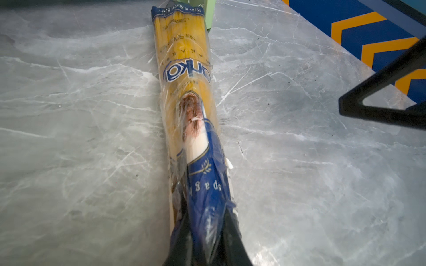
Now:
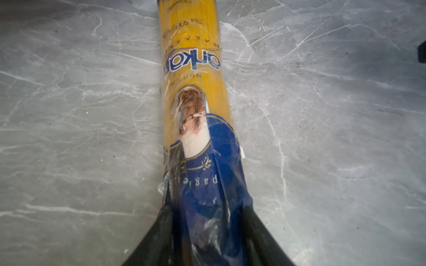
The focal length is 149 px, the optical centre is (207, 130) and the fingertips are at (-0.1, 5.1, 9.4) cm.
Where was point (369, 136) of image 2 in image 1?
[289, 200]
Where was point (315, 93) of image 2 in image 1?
[240, 155]
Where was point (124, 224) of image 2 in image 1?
out of view
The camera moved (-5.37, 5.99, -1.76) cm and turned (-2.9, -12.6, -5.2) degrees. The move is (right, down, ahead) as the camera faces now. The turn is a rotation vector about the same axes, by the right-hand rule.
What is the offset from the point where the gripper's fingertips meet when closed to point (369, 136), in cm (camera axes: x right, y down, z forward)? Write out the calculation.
In image 1: (289, 200)
Lens distortion: small
With the camera's turn undone = (289, 200) rotated by (2.9, 12.6, 5.2) degrees = (328, 211)
Parallax in y = 211 − 136 = 75 px
Pixels from centre = 211 − 130 = 81 px
Depth = (focal length × move down − pixels from centre × move ahead) / parallax = (149 × 5.99 − 81 × (-1.76)) / 75 = (892.51 − (-142.56)) / 75 = 1035.07 / 75 = 13.8 cm
Right of the camera = (x − centre x) × depth / focal length = (369 − 207) × 13.8 / 149 = 15.0 cm
Down from the camera = (y − centre y) × depth / focal length = (136 − 130) × 13.8 / 149 = 0.6 cm
Offset = (right, down, depth) − fingertips = (15.0, 0.6, 13.8) − (-0.1, 5.1, 9.4) = (15.1, -4.5, 4.4) cm
Between the fingers? no
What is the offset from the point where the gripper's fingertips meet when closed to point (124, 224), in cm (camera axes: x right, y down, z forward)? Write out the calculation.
In image 1: out of view, so can't triangulate
Depth ≈ 11.3 cm
Right of the camera ≈ -6.3 cm
Down from the camera ≈ 6.7 cm
Offset = (right, down, depth) − fingertips = (-6.3, 6.7, 11.3) − (-0.1, 5.1, 9.4) = (-6.2, 1.6, 1.9) cm
Between the fingers? no
